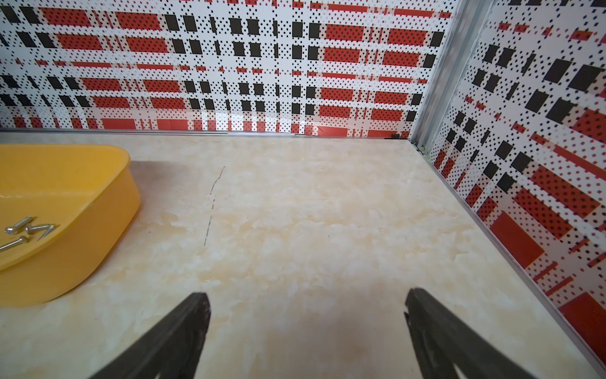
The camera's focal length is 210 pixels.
Question: Sideways distance, fingertips to the yellow storage box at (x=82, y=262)?
Answer: Left: 0.200 m

Question: How far ahead, along the approach direction, is the yellow storage box from the gripper fingers?
Answer: Approx. 0.077 m

